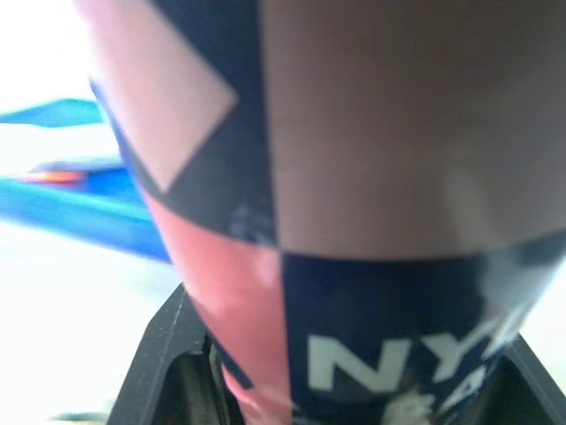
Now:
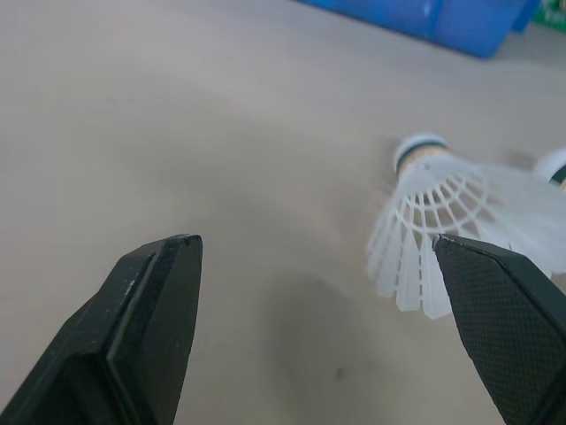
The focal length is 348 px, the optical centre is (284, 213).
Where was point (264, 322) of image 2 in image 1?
out of view
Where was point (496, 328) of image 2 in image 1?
on the gripper
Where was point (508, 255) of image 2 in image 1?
on the gripper
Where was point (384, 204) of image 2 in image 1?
out of view
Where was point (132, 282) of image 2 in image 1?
on the gripper
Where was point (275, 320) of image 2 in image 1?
out of view
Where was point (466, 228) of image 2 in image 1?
out of view
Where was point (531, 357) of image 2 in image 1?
on the gripper
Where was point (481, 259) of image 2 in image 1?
on the gripper
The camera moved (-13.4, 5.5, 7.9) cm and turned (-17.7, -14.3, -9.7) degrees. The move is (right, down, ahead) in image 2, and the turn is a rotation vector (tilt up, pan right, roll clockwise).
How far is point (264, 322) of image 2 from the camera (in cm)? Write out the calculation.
In image 1: out of view, so can't triangulate
Estimated depth ≈ 11.4 cm
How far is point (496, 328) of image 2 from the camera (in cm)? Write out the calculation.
In image 1: it moves with the camera, so can't triangulate
Estimated depth ≈ 7.3 cm
